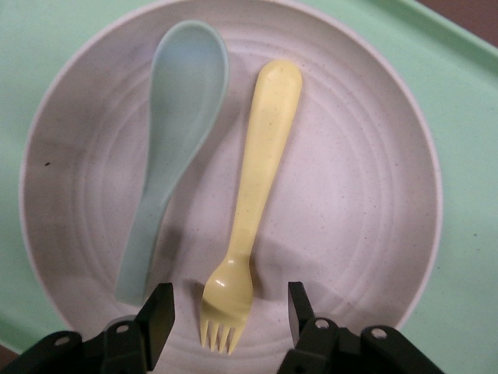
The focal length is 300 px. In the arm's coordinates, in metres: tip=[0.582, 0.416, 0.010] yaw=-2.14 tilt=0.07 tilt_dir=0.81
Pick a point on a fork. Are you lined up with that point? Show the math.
Fork: pixel (227, 296)
Spot straight below the gripper: (231, 297)
Offset right in the image ≈ -0.001 m
Offset up in the image ≈ 0.003 m
Image right, in the arm's axes = (cos(yaw), sin(yaw)) = (cos(-2.14), sin(-2.14)) = (-0.539, -0.842)
Image up, in the arm's axes = (-sin(yaw), cos(yaw)) = (0.842, -0.539)
Move = offset right · image right + offset up · image up = -0.001 · (-0.539, -0.842) + 0.003 · (0.842, -0.539) = (0.003, -0.001) m
Target = tip + move = (0.582, 0.416) + (0.003, -0.001) = (0.585, 0.415) m
Length of the move = √(0.003² + (-0.001)²) = 0.003 m
Lined up (within 0.02 m)? 0.003 < 0.02, so yes
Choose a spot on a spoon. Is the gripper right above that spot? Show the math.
Spoon: pixel (189, 75)
Spot straight below the gripper: (231, 297)
Offset right in the image ≈ -0.016 m
Offset up in the image ≈ 0.114 m
Image right, in the arm's axes = (cos(yaw), sin(yaw)) = (cos(-2.14), sin(-2.14)) = (-0.539, -0.842)
Image up, in the arm's axes = (-sin(yaw), cos(yaw)) = (0.842, -0.539)
Move = offset right · image right + offset up · image up = -0.016 · (-0.539, -0.842) + 0.114 · (0.842, -0.539) = (0.105, -0.048) m
Target = tip + move = (0.582, 0.416) + (0.105, -0.048) = (0.687, 0.368) m
Length of the move = √(0.105² + (-0.048)²) = 0.115 m
Lined up (within 0.02 m)? 0.115 ≥ 0.02, so no
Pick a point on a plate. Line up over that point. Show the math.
Plate: pixel (350, 227)
Spot straight below the gripper: (231, 297)
Offset right in the image ≈ 0.065 m
Offset up in the image ≈ 0.037 m
Image right, in the arm's axes = (cos(yaw), sin(yaw)) = (cos(-2.14), sin(-2.14)) = (-0.539, -0.842)
Image up, in the arm's axes = (-sin(yaw), cos(yaw)) = (0.842, -0.539)
Move = offset right · image right + offset up · image up = 0.065 · (-0.539, -0.842) + 0.037 · (0.842, -0.539) = (-0.004, -0.075) m
Target = tip + move = (0.582, 0.416) + (-0.004, -0.075) = (0.578, 0.341) m
Length of the move = √((-0.004)² + (-0.075)²) = 0.075 m
Lined up before the move (within 0.02 m)? 0.075 ≥ 0.02, so no
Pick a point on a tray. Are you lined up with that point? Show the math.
Tray: pixel (448, 68)
Spot straight below the gripper: (231, 297)
Offset right in the image ≈ 0.112 m
Offset up in the image ≈ 0.119 m
Image right, in the arm's axes = (cos(yaw), sin(yaw)) = (cos(-2.14), sin(-2.14)) = (-0.539, -0.842)
Image up, in the arm's axes = (-sin(yaw), cos(yaw)) = (0.842, -0.539)
Move = offset right · image right + offset up · image up = 0.112 · (-0.539, -0.842) + 0.119 · (0.842, -0.539) = (0.040, -0.158) m
Target = tip + move = (0.582, 0.416) + (0.040, -0.158) = (0.622, 0.258) m
Length of the move = √(0.040² + (-0.158)²) = 0.163 m
Lined up (within 0.02 m)? 0.163 ≥ 0.02, so no
